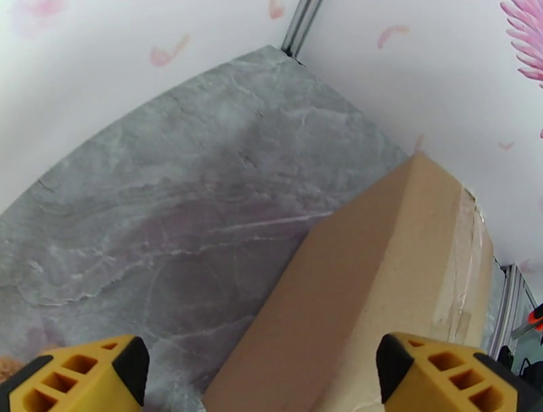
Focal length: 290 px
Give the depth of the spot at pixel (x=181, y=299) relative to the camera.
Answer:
26.5 centimetres
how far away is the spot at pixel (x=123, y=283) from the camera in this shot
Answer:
25.4 centimetres
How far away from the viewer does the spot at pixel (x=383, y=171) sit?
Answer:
42.4 centimetres
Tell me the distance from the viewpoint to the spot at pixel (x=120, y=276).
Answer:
25.6 centimetres
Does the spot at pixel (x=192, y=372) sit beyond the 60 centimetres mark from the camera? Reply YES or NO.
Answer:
NO
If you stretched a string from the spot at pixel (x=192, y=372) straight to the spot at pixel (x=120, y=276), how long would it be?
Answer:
12.0 centimetres
